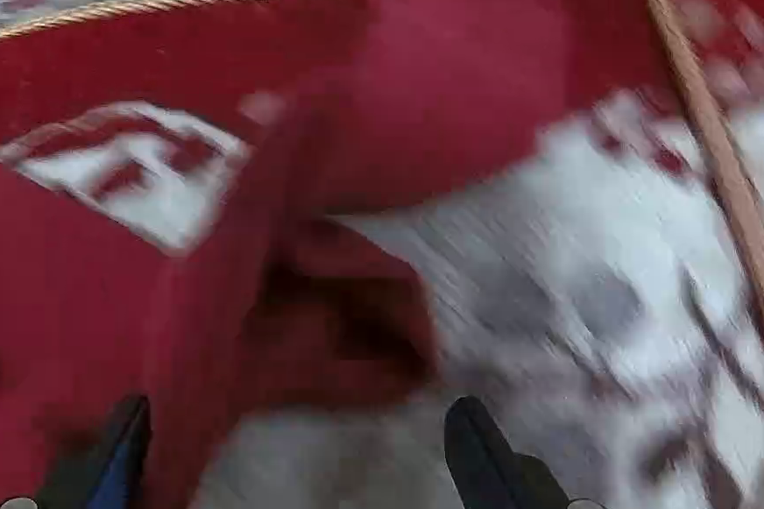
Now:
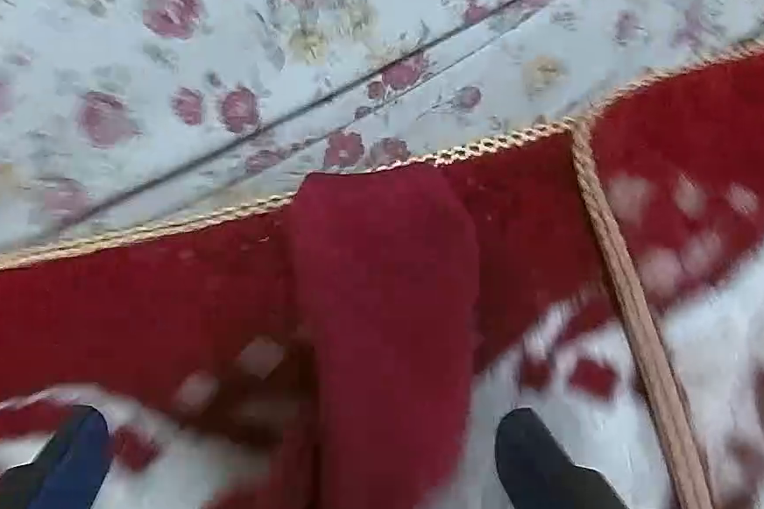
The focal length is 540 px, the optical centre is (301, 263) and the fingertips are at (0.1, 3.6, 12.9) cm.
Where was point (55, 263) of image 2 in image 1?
[121, 16]
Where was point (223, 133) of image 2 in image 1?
out of view
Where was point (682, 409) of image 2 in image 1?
[752, 201]
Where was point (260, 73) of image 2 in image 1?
out of view
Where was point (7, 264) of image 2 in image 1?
[69, 18]
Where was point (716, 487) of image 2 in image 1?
out of view
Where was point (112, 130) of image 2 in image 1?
out of view
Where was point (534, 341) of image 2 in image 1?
[606, 115]
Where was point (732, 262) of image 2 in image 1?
out of view
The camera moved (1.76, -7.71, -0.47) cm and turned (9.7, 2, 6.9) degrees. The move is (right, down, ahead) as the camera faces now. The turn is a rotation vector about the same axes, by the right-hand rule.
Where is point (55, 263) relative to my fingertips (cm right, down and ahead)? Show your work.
Match in image 1: (121, 16)
Lens distortion: too large to triangulate
Depth by eye: about 27.8 cm
Right of the camera: about -13.7 cm
Down from the camera: about 0.0 cm
From the fingertips = (right, down, depth) - fingertips = (-13.7, 0.0, 27.8) - (0.1, 3.6, 12.9) = (-13.8, -3.6, 14.9) cm
Between the fingers? no
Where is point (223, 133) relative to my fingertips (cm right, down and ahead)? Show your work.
Match in image 1: out of view, so can't triangulate
Depth by eye: about 25.6 cm
Right of the camera: about -3.8 cm
Down from the camera: about -6.3 cm
From the fingertips = (right, down, depth) - fingertips = (-3.8, -6.3, 25.6) - (0.1, 3.6, 12.9) = (-3.9, -9.9, 12.7) cm
Between the fingers? no
